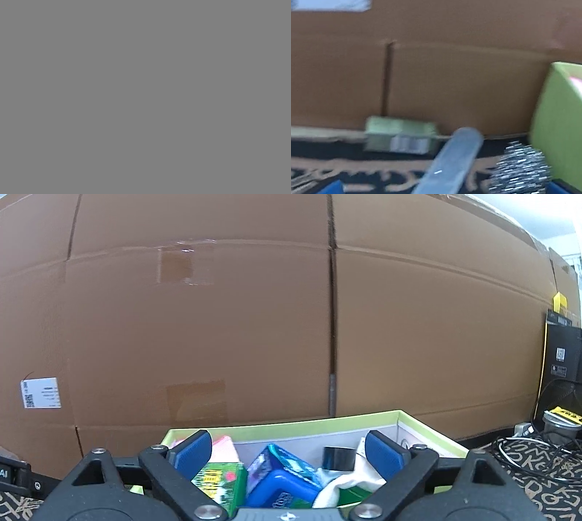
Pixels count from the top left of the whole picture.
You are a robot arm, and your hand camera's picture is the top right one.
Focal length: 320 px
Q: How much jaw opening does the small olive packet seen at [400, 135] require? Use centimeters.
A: roughly 3.0 cm
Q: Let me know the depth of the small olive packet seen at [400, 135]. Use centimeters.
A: roughly 26.2 cm
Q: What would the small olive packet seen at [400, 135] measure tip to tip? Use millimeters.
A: roughly 63 mm
